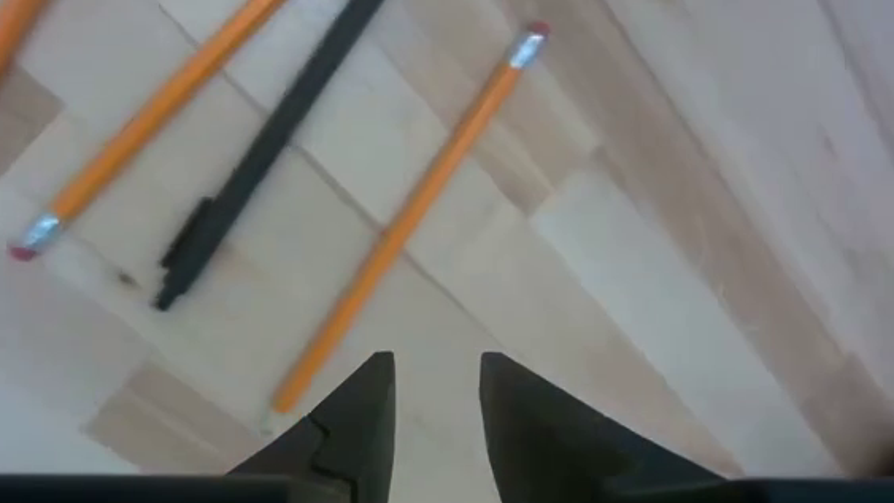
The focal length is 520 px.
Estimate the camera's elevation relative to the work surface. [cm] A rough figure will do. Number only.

19

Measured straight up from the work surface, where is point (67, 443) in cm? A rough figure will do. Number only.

0

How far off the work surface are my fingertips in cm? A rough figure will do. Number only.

10

